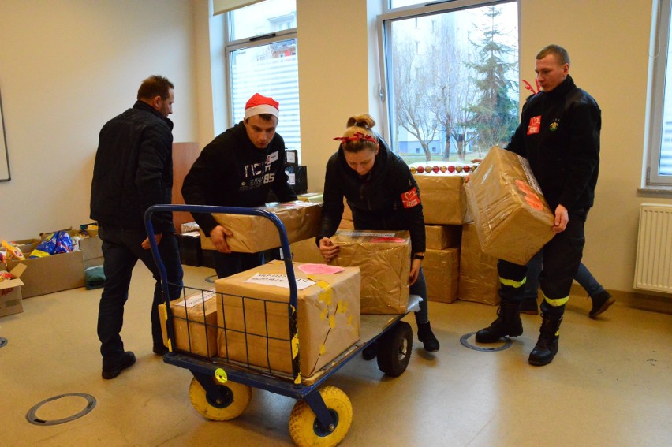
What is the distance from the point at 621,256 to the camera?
3328 mm

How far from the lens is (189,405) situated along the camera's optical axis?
222 cm

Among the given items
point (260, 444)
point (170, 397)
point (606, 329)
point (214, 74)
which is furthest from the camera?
point (214, 74)

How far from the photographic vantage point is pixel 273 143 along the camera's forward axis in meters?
2.43

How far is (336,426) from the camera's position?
1.86m

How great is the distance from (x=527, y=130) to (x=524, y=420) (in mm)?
1380

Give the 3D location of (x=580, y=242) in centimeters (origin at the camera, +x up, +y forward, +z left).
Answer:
(-9, 245, -116)

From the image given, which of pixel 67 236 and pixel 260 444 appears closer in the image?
pixel 260 444

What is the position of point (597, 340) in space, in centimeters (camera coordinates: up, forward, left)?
(-63, 279, -141)

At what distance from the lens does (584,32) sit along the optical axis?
10.7 feet

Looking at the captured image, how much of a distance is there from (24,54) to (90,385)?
3328mm

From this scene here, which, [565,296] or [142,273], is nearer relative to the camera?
[565,296]

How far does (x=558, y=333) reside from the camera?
259cm

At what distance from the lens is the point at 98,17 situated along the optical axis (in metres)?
4.89

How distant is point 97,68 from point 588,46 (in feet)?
13.8

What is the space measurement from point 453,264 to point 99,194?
2.25m

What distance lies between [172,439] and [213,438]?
6.2 inches

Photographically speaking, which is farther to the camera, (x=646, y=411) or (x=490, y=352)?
(x=490, y=352)

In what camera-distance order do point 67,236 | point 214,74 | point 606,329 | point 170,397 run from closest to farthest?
point 170,397 → point 606,329 → point 67,236 → point 214,74

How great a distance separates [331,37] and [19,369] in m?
3.43

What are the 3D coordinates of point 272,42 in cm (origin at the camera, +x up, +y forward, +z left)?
(189, 540, 66)

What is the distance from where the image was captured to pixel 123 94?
512 centimetres

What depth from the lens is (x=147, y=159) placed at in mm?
2344
